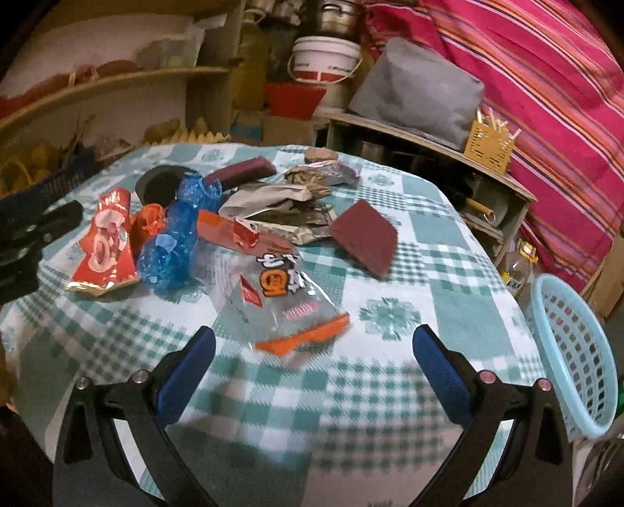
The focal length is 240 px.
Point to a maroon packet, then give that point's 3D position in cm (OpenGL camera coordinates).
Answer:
[362,233], at (4.6, 2.1, -22.1)

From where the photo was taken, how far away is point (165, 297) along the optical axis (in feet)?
0.511

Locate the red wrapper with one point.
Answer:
[105, 249]

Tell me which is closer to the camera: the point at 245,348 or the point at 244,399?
the point at 244,399

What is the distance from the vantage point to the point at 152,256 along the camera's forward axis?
0.462 feet

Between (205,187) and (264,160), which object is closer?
(205,187)

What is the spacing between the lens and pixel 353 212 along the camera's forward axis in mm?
234

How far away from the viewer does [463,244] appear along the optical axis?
0.269 metres

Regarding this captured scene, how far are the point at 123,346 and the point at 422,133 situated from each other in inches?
35.74

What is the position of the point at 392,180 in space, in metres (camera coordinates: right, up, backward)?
(0.147, 0.140, -0.414)

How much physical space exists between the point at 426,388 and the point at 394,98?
90.0 centimetres

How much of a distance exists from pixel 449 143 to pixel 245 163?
74.0 centimetres

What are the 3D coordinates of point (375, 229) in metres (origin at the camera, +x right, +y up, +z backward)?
(0.063, 0.026, -0.235)

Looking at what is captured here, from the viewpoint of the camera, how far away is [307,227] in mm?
238

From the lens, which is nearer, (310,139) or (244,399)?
(244,399)

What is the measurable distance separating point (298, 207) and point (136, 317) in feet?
0.581

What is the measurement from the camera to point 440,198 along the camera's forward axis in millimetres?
394

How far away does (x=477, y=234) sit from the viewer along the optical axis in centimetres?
81.9

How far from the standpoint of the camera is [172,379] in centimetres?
6.5

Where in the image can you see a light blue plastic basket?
[577,351]
